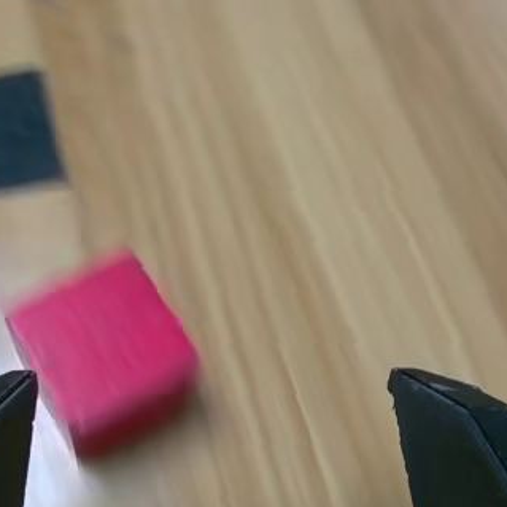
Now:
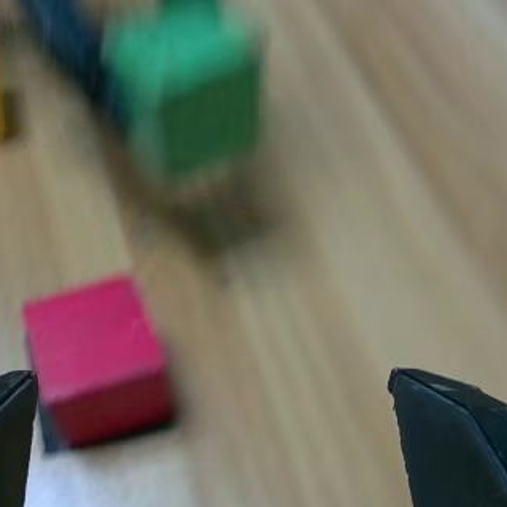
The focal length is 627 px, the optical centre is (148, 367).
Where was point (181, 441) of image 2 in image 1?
[72, 195]
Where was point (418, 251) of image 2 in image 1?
[332, 38]
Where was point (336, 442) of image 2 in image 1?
[225, 208]
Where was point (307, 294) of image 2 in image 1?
[215, 68]
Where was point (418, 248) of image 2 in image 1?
[332, 35]
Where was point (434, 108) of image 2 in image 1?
out of view
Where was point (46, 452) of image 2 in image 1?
out of view
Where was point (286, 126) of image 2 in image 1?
out of view
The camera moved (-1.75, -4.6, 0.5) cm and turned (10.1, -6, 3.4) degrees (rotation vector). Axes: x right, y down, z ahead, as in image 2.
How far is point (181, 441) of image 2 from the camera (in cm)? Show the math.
Match in image 1: (72, 195)
Lens distortion: small
With the camera's turn undone = (72, 195) rotated by (-10.1, 6, -3.4) degrees = (133, 313)
Parallax in y = 313 - 441 = -128 px
Pixels from centre = 313 - 367 = -54 px
Depth = (focal length · move down - pixels from centre · move ahead) / parallax = (627 · (-4.6) - (-54) · 0.5) / (-128) = (-2884.2 - (-27)) / (-128) = -2857.2 / (-128) = 22.3 cm
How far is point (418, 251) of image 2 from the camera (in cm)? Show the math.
Match in image 1: (332, 38)
Lens distortion: small
With the camera's turn undone = (332, 38) rotated by (-10.1, 6, -3.4) degrees = (373, 148)
Parallax in y = 148 - 251 = -103 px
Pixels from centre = 148 - 367 = -219 px
Depth = (focal length · move down - pixels from centre · move ahead) / parallax = (627 · (-4.6) - (-219) · 0.5) / (-103) = (-2884.2 - (-109.5)) / (-103) = -2774.7 / (-103) = 26.9 cm
